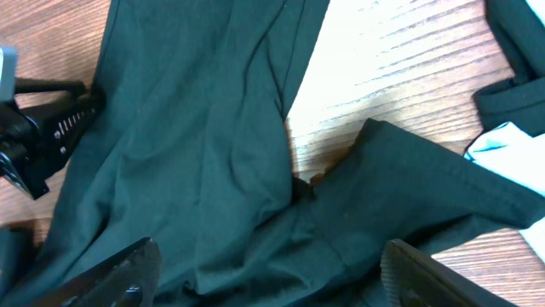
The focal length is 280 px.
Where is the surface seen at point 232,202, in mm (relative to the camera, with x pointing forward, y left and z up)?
(279, 37, -50)

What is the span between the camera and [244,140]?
0.264 meters

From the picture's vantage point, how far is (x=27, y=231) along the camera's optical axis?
35.0 centimetres

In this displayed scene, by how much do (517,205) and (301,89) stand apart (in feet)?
0.628

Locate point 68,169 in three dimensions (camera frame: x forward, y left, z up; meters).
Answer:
(0.315, 0.232, -0.019)

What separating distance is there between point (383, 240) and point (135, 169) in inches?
10.20

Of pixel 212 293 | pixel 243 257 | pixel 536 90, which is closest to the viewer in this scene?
pixel 536 90

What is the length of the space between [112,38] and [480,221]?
37.3 centimetres

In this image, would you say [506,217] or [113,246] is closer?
[506,217]

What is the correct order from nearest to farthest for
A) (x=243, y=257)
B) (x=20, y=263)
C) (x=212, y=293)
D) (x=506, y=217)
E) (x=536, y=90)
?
1. (x=536, y=90)
2. (x=506, y=217)
3. (x=243, y=257)
4. (x=212, y=293)
5. (x=20, y=263)

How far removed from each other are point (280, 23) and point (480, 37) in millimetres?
155

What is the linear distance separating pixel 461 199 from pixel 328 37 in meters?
0.173

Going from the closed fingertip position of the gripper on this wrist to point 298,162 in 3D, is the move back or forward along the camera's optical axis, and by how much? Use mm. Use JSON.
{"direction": "forward", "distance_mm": 163}

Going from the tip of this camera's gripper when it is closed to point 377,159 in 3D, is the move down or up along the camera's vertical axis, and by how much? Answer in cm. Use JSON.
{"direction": "up", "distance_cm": 2.9}

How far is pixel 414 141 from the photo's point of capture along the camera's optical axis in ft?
0.740

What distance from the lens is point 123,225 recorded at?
0.980 ft

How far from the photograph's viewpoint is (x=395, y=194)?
23.8 centimetres

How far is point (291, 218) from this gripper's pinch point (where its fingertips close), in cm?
16.8

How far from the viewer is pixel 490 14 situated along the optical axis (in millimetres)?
201

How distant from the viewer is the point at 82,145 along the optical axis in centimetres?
30.3

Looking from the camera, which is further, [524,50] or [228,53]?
[228,53]

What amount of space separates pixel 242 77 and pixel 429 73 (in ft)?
0.515

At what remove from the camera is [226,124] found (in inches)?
10.45

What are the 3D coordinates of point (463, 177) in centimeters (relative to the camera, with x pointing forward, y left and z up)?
(21.9, -15.5, -2.0)

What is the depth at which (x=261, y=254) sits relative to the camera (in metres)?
0.267

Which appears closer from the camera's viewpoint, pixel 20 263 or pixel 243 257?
pixel 243 257

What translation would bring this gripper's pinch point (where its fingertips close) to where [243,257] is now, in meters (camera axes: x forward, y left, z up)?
(0.176, 0.025, -0.069)
